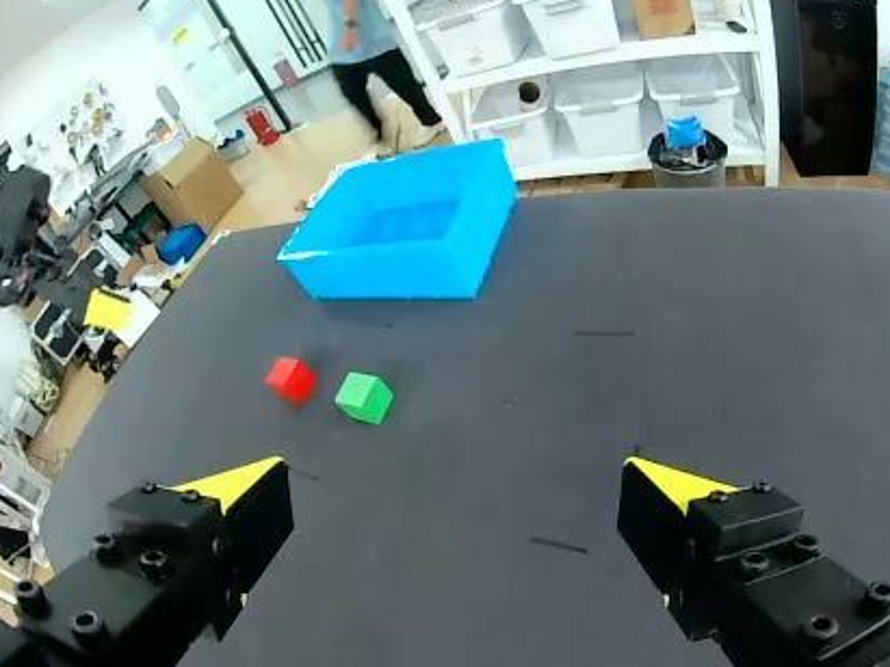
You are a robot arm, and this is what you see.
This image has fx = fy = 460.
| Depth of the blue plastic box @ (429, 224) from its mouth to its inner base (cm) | 7.0 |
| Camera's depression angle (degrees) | 43 |
